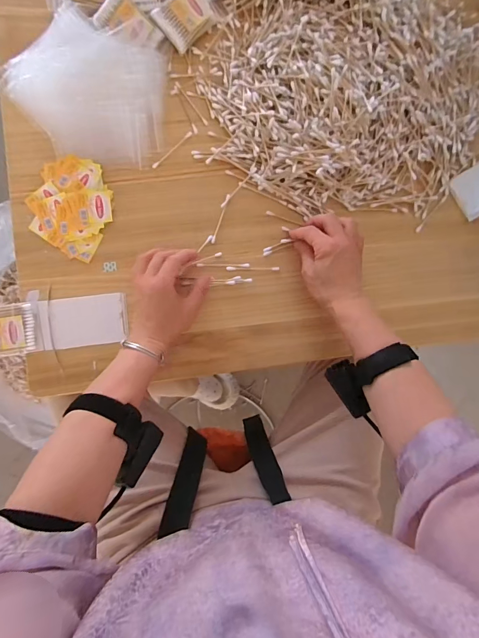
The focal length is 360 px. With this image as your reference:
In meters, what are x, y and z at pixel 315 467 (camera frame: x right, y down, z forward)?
(0.101, 0.198, 0.483)

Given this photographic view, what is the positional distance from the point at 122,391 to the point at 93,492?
0.09m

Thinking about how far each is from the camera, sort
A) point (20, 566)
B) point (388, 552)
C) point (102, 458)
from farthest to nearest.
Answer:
point (102, 458), point (388, 552), point (20, 566)

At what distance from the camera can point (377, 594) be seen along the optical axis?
0.761ft

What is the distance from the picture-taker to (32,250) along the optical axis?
1.487 feet

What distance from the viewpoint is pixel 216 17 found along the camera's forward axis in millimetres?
481

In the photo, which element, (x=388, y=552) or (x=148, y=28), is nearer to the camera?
(x=388, y=552)

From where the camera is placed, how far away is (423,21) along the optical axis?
1.541 ft

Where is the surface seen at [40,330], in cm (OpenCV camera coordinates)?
(-24.8, 1.4, 45.2)

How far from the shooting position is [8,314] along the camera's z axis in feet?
1.46

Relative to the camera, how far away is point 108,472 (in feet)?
1.10

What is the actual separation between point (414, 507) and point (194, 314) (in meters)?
0.29

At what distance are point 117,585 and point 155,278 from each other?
11.09 inches

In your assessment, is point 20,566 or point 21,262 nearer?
point 20,566

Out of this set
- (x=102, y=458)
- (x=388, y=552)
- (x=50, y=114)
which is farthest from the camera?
(x=50, y=114)

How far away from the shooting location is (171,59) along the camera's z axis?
0.48 meters

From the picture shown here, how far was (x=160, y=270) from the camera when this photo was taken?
416 millimetres

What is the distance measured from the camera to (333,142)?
0.46m

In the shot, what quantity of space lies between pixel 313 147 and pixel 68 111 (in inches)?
12.16

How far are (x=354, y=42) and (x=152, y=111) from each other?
27.7 centimetres

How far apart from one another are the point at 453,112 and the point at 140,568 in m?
0.63

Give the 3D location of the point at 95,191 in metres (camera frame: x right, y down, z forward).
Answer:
(-0.183, -0.162, 0.461)
